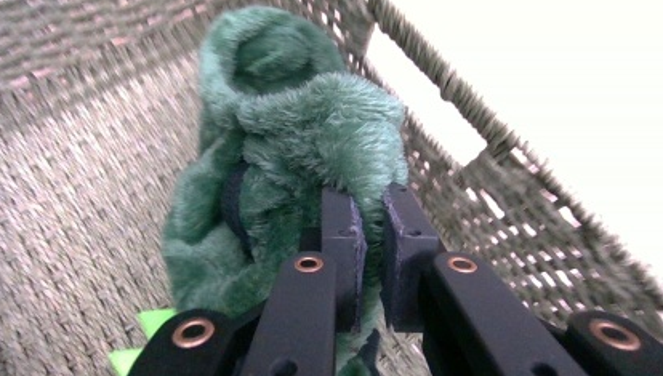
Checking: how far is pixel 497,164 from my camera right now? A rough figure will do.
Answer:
6 in
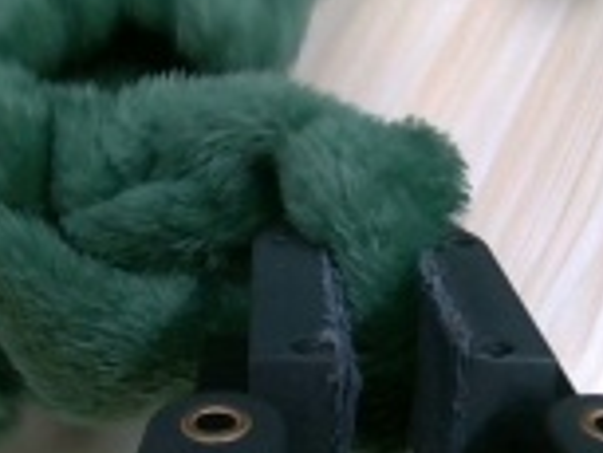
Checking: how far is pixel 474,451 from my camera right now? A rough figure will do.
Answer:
3 in
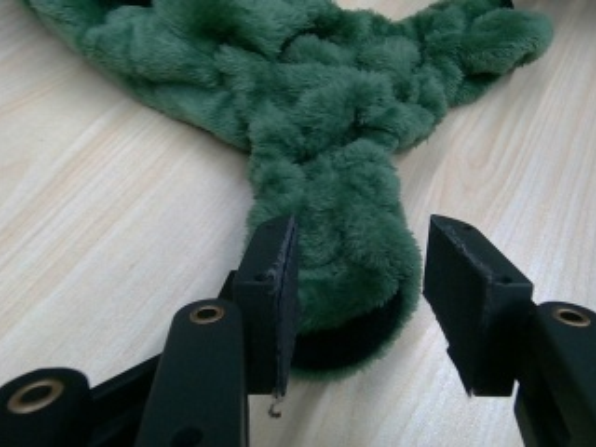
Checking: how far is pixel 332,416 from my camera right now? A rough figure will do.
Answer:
5 in
